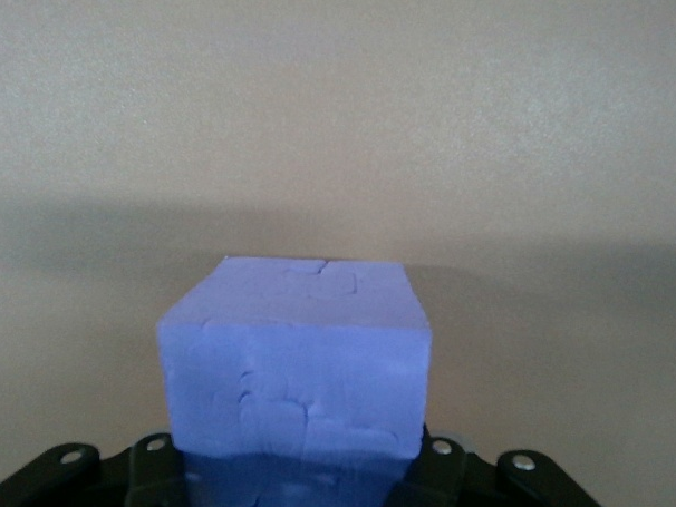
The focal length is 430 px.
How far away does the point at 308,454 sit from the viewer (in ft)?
0.376

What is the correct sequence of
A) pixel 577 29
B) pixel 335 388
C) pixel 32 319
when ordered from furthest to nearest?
pixel 32 319 > pixel 577 29 > pixel 335 388

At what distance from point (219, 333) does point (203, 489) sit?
0.148ft

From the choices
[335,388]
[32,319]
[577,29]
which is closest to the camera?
[335,388]

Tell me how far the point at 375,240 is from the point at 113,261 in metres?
0.114

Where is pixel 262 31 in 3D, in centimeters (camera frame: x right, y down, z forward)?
(-3.0, -8.8, 17.1)

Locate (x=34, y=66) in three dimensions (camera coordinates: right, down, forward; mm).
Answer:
(-123, -76, 174)

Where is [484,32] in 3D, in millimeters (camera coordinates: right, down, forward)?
(58, -87, 169)

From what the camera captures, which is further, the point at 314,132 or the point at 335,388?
the point at 314,132

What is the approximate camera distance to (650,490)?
0.200m

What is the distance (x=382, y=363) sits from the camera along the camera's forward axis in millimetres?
106

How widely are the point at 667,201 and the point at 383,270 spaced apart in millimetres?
126

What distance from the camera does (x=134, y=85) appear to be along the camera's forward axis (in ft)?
0.573

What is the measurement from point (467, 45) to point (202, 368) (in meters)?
0.153

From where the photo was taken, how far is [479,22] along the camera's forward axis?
168 millimetres

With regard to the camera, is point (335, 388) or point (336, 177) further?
point (336, 177)

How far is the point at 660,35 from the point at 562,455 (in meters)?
0.183

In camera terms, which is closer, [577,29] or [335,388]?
[335,388]

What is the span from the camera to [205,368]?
0.354 feet

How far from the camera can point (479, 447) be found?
19.8cm

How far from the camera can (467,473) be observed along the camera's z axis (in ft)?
0.349

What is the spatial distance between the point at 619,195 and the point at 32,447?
28.7cm

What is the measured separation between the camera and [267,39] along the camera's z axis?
0.171m
